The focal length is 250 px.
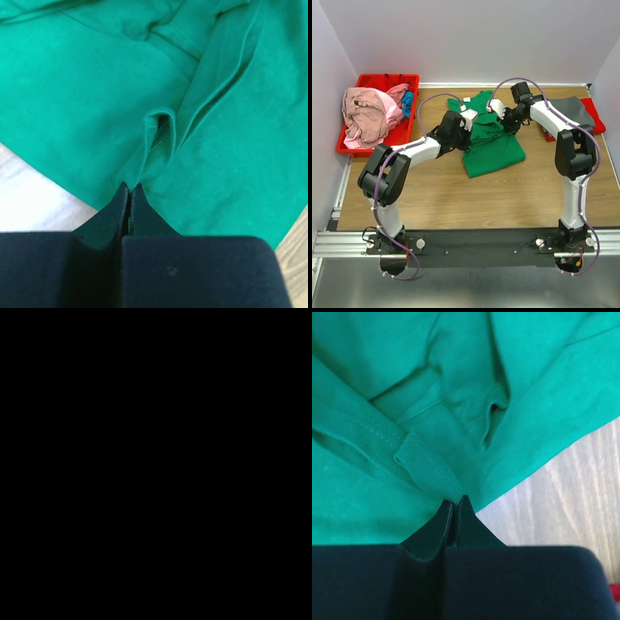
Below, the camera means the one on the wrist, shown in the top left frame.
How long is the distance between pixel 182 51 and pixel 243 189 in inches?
4.70

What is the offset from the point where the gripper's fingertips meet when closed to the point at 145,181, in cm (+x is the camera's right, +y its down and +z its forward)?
(0.8, -0.4, 0.1)

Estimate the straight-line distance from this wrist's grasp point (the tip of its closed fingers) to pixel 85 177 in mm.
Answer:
53

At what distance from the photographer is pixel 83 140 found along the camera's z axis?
0.598ft

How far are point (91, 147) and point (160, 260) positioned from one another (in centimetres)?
16.2

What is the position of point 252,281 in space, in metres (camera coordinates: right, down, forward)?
(0.011, 0.015, 0.029)

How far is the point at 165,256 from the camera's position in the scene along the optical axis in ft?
0.102

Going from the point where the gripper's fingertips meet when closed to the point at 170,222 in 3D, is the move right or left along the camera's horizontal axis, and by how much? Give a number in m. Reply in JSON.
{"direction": "right", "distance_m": 0.026}

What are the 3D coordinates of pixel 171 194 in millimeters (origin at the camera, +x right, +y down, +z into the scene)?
(13, 31, 193)

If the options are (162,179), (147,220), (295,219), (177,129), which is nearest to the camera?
(147,220)

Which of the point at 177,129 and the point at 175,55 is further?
the point at 175,55

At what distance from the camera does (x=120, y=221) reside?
3.47 inches

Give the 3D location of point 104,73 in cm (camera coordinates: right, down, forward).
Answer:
(-3.6, -5.9, 18.1)

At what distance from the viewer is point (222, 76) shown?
18.3cm

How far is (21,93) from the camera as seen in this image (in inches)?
6.74

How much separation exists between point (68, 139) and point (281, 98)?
17.0 centimetres

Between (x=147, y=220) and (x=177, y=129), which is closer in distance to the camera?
(x=147, y=220)

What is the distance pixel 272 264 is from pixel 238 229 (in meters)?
0.185

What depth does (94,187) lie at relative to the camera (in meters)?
0.187

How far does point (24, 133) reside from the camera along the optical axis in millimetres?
176

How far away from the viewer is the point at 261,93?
0.202 metres

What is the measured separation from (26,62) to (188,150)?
0.133 metres

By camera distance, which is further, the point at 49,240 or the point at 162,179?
the point at 162,179

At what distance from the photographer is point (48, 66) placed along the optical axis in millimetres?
172

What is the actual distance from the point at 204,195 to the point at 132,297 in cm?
17.5

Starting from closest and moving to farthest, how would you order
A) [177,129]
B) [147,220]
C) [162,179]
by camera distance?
[147,220]
[177,129]
[162,179]

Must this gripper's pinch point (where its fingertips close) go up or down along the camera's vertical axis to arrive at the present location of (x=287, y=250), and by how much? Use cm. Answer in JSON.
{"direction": "down", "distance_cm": 6.4}
